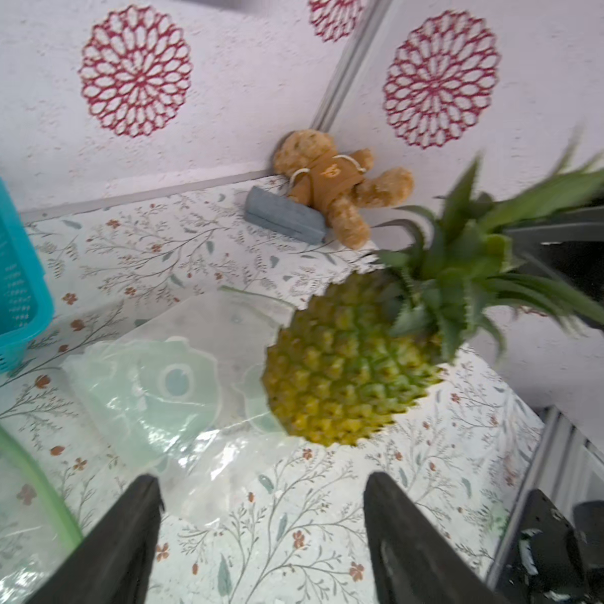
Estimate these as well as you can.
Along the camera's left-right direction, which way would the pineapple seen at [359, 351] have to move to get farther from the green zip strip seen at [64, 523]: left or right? right
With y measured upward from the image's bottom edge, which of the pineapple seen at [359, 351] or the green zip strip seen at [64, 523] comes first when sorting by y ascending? the green zip strip
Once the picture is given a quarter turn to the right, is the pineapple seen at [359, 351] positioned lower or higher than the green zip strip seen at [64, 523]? lower
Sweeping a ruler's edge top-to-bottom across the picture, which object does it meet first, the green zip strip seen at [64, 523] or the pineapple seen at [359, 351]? the pineapple
